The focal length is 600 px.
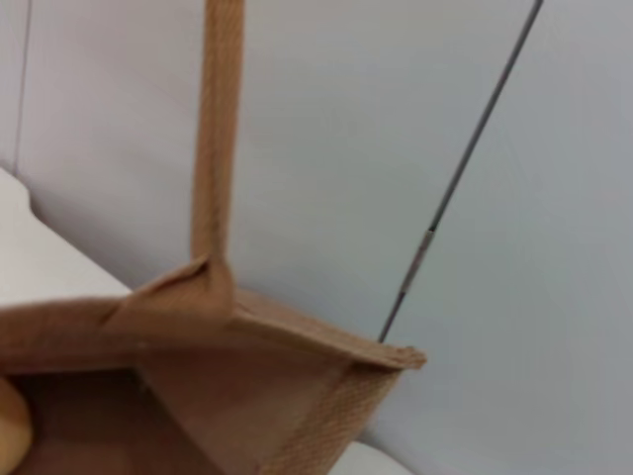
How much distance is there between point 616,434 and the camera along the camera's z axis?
0.316 meters

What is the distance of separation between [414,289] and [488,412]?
0.084 m

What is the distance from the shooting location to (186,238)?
487 mm

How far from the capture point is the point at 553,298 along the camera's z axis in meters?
0.324

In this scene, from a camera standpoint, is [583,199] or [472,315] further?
[472,315]

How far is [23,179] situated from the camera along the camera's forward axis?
59.5 centimetres

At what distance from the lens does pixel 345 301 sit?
406mm

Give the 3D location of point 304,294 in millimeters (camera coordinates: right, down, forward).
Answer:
(-14, 40, 426)

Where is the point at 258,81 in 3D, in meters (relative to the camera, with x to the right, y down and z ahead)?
(-0.045, -0.110, 0.418)

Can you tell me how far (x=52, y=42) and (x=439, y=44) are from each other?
35.3 cm

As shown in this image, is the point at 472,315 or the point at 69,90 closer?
the point at 472,315

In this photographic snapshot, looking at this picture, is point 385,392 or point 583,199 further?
point 385,392

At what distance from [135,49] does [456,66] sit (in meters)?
0.261

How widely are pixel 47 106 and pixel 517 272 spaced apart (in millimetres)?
436

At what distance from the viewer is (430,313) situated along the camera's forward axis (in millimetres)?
370

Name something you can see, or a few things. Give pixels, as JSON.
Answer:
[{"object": "egg yolk pastry", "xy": [11, 434]}]

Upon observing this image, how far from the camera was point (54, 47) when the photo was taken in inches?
20.45

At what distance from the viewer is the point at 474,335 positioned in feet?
1.166
